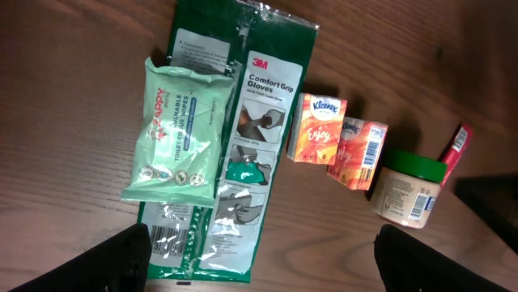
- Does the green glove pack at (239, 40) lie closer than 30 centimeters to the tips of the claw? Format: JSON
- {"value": true}
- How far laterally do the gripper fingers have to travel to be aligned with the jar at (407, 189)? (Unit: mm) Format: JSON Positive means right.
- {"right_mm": 166}
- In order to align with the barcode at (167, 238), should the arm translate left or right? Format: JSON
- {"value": "left"}
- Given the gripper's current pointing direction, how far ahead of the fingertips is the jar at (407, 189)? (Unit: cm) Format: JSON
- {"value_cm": 17.4}
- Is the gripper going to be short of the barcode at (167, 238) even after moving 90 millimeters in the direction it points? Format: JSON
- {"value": true}
